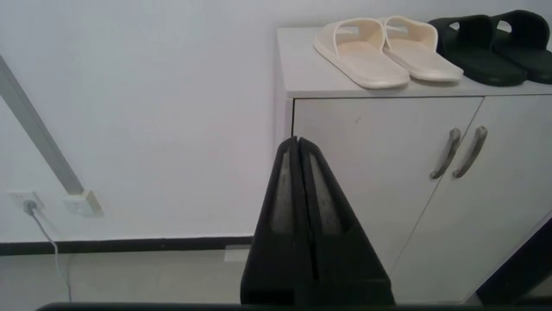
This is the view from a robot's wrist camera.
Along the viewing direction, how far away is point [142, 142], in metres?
0.648 m
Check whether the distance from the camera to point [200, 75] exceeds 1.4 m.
No
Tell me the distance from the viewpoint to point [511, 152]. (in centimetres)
39.2 cm
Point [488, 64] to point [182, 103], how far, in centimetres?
53.0 cm
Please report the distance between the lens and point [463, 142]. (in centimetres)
37.5 cm
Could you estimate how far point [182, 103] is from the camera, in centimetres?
59.5 cm
